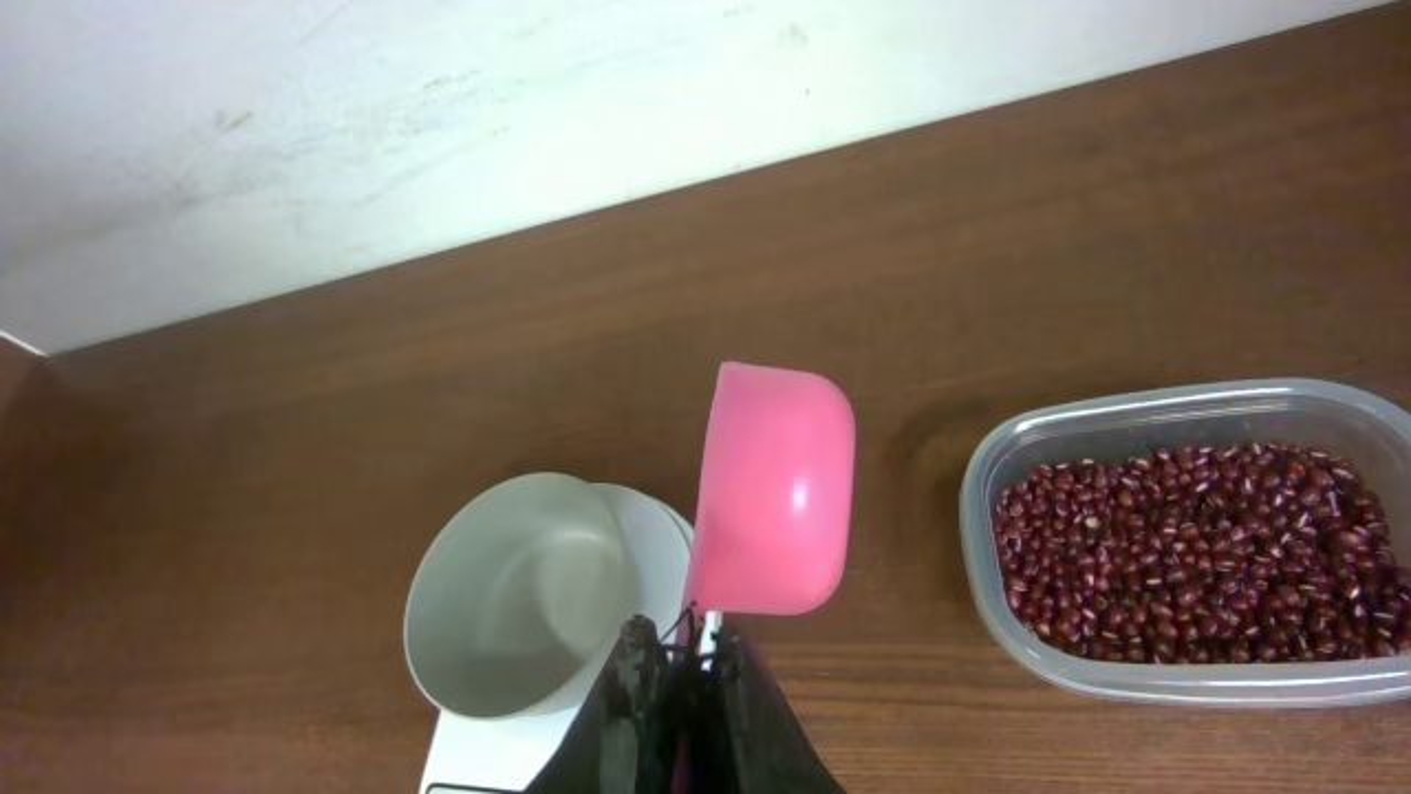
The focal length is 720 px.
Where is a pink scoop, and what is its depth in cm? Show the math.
Location: (777, 470)
Edges: (761, 612), (791, 372)
Apparent size = sqrt((791 - 761)**2 + (612 - 372)**2) = 242 px
True size ~ 3.5 cm
Distance = focal length * true size / apparent size = 720 * 3.5 / 242 = 10.4 cm
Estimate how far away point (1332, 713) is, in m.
0.27
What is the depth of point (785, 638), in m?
0.36
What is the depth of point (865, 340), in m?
0.45
